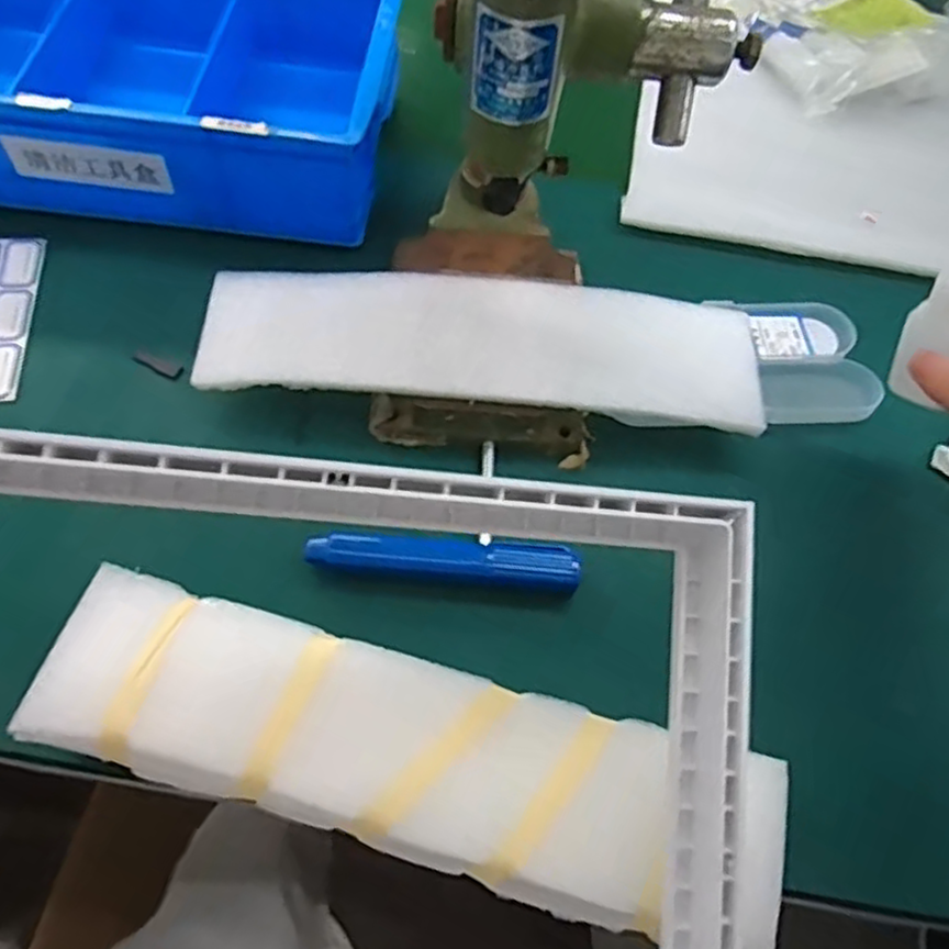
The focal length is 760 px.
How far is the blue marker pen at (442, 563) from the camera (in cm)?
40.4
